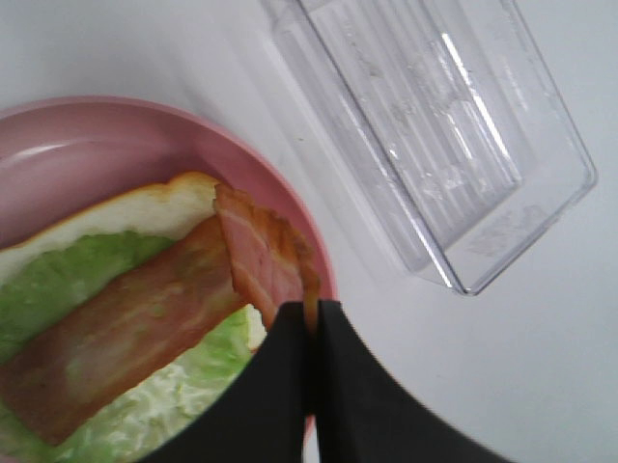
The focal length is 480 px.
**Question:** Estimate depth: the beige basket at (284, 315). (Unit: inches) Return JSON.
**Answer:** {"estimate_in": null}

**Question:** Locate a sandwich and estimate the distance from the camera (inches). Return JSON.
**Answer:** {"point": [117, 329], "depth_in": 8.2}

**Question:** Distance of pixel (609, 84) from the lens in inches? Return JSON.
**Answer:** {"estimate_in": 15.6}

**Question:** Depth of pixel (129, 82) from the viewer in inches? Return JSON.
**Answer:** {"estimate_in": 9.7}

